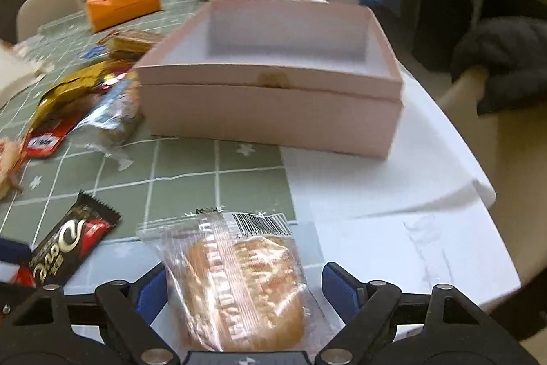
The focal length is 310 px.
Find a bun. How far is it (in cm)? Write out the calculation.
Pixel: (240, 292)
Edges: (179, 292), (301, 292)
Size in pixels = 301 − 179 = 122 px
True size ≈ 4.9 cm
Depth = focal length × true size / size in pixels = 310 × 4.9 / 122 = 12.5 cm
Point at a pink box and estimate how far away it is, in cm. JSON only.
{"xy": [285, 72], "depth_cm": 19.1}
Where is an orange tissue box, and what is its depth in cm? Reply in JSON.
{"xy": [112, 4], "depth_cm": 48.9}
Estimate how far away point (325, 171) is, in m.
0.22
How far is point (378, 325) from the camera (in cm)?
6.8
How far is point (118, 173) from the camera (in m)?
0.23
